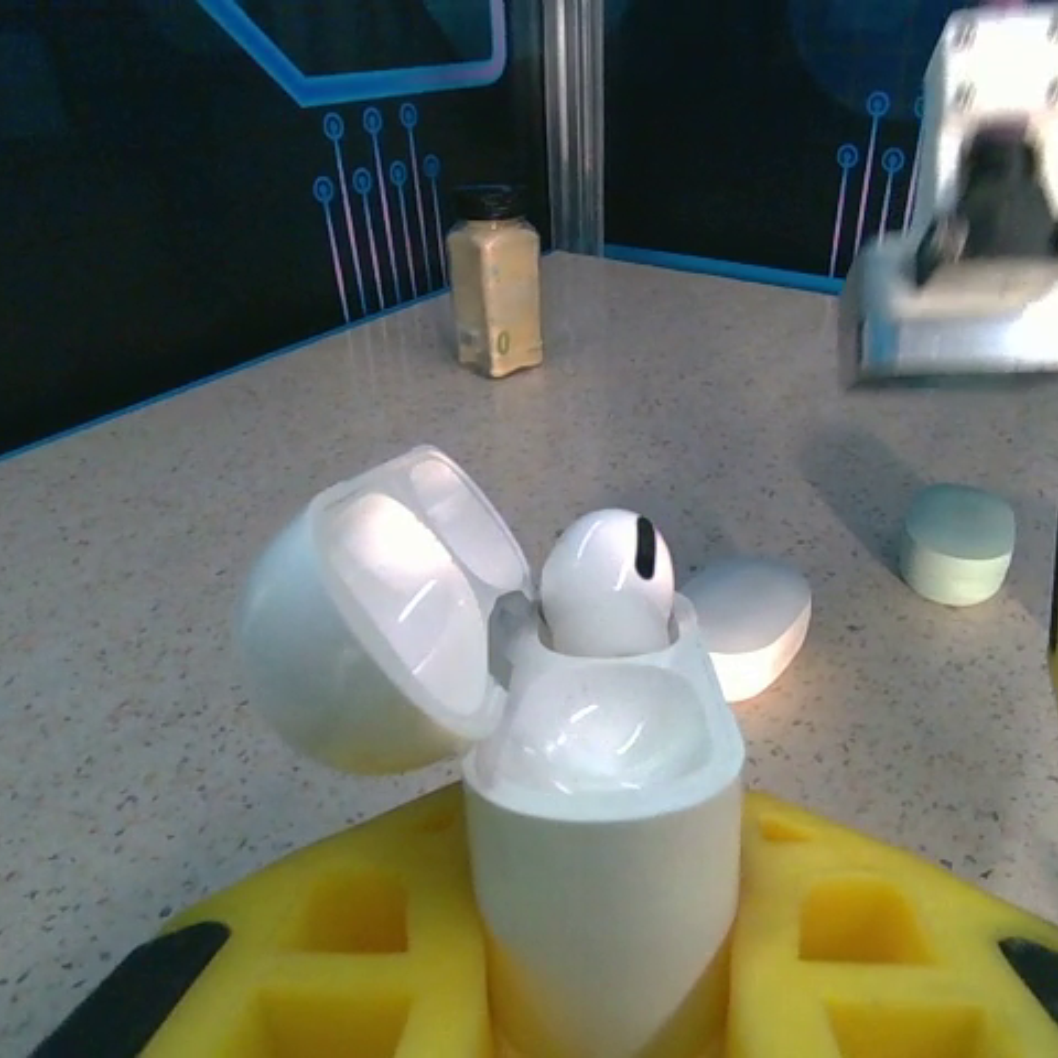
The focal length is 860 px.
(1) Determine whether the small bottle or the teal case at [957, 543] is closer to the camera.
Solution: teal case
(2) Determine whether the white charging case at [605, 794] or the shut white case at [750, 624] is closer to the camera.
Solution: white charging case
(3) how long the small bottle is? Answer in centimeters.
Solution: 10.8
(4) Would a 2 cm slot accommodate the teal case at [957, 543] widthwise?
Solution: No
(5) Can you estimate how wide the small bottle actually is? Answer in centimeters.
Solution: 5.2
